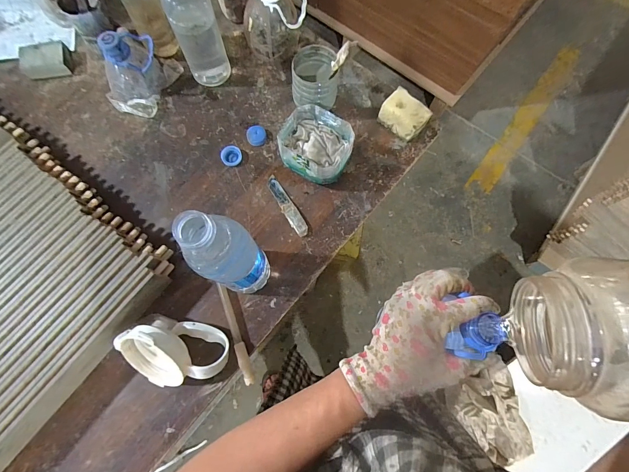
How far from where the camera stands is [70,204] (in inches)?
15.96

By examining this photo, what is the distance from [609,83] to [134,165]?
202.1 centimetres

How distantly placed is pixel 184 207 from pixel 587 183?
149.9 cm

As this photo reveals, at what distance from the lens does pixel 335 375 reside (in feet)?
0.981

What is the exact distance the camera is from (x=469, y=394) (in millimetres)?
848

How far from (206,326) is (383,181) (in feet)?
1.095

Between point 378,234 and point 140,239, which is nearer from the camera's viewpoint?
point 140,239

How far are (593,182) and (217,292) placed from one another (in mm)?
1480

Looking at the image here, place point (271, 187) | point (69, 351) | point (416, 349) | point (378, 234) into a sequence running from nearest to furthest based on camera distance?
point (416, 349) < point (69, 351) < point (271, 187) < point (378, 234)

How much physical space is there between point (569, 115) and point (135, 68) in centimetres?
176.2

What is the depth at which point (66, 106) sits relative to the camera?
1.670 feet

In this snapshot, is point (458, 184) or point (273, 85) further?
point (458, 184)

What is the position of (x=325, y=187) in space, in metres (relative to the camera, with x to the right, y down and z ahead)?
(0.017, -0.074, 0.485)

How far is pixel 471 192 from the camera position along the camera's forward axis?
1.343 meters

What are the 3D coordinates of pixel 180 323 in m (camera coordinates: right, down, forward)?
(-0.174, 0.113, 0.403)

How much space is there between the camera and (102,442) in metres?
0.382

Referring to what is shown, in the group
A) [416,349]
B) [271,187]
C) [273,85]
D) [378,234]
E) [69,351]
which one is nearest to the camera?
[416,349]

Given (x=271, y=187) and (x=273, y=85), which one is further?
(x=273, y=85)

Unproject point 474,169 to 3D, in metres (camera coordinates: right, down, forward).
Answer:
(0.700, -0.290, 1.375)

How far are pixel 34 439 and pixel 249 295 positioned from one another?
0.994 ft

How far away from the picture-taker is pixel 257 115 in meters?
0.516

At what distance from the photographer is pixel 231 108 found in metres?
0.519

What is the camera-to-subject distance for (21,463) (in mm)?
371
